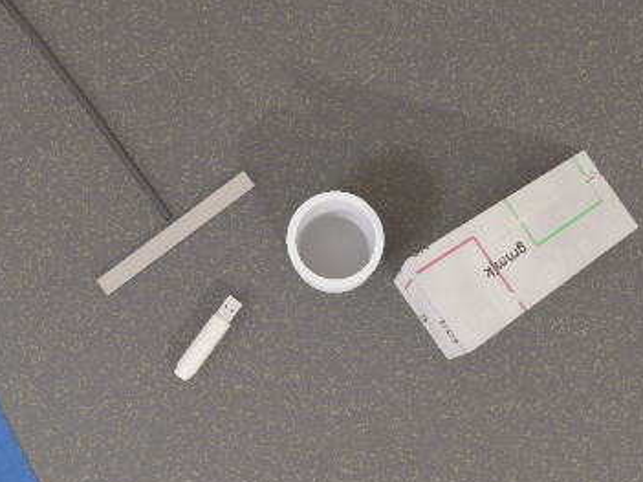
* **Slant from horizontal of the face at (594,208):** 39 degrees
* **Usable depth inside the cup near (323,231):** 4 cm
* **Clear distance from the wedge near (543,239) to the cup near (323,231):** 1 cm
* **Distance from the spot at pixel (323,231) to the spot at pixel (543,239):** 12 cm
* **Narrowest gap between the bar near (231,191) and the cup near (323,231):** 3 cm
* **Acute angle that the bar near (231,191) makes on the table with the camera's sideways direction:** 37 degrees
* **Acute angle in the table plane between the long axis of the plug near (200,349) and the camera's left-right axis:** 54 degrees
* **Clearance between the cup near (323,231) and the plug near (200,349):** 3 cm
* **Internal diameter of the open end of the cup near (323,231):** 4 cm
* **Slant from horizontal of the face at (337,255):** 0 degrees
